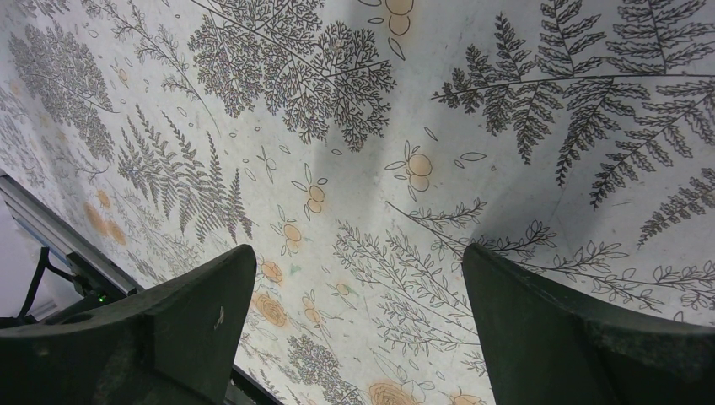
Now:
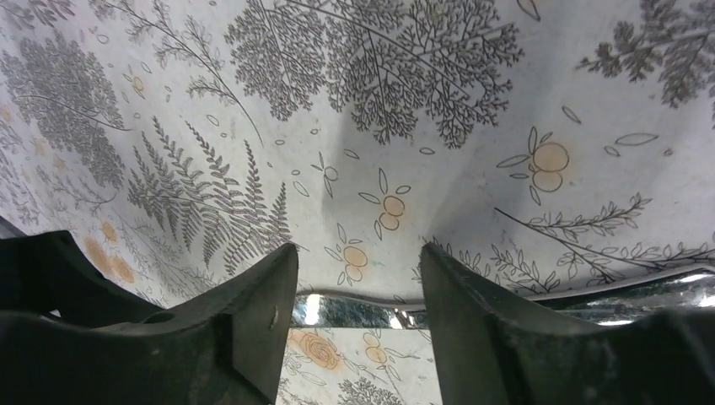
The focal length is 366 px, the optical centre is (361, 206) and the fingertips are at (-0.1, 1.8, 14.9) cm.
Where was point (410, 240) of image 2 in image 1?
[330, 222]
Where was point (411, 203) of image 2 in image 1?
[328, 193]
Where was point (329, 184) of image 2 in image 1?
[270, 172]
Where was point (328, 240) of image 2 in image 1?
[272, 217]
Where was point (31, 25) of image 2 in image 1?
[34, 14]
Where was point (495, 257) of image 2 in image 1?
[389, 240]
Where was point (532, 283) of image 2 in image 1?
[415, 262]
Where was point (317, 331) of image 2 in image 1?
[268, 293]
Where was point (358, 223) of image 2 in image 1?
[293, 205]
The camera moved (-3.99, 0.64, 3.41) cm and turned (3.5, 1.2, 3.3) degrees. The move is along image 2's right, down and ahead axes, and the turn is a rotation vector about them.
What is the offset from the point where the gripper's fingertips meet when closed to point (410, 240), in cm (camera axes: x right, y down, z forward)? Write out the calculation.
Match in image 1: (330, 222)
Lens distortion: small
With the camera's turn undone = (330, 222) rotated by (-3.5, -1.2, -3.3) degrees = (324, 247)
Parallax in x = 324 - 410 = -86 px
Pixels from centre = 324 - 361 = -37 px
Depth = (focal length * move right - pixels from centre * move ahead) / parallax = (366 * (-3.99) - (-37) * 3.41) / (-86) = (-1460.34 - (-126.17)) / (-86) = -1334.17 / (-86) = 15.5 cm
Right of the camera = (x - centre x) * depth / focal length = (410 - 361) * 15.5 / 366 = 2.1 cm
Down from the camera = (y - centre y) * depth / focal length = (240 - 206) * 15.5 / 366 = 1.4 cm
From the fingertips = (right, down, depth) - fingertips = (2.1, 1.4, 15.5) - (-0.1, 1.8, 14.9) = (2.2, -0.4, 0.6) cm
Between the fingers? maybe
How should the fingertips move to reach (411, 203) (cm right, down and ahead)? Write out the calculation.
Match in image 1: (328, 193)
Lens distortion: small
With the camera's turn undone = (328, 193) rotated by (-3.5, -1.2, -3.3) degrees = (320, 217)
Parallax in x = 320 - 411 = -91 px
Pixels from centre = 320 - 361 = -41 px
Depth = (focal length * move right - pixels from centre * move ahead) / parallax = (366 * (-3.99) - (-41) * 3.41) / (-91) = (-1460.34 - (-139.81)) / (-91) = -1320.53 / (-91) = 14.5 cm
Right of the camera = (x - centre x) * depth / focal length = (411 - 361) * 14.5 / 366 = 2.0 cm
Down from the camera = (y - centre y) * depth / focal length = (203 - 206) * 14.5 / 366 = -0.1 cm
From the fingertips = (right, down, depth) - fingertips = (2.0, -0.1, 14.5) - (-0.1, 1.8, 14.9) = (2.1, -1.9, -0.4) cm
Between the fingers? maybe
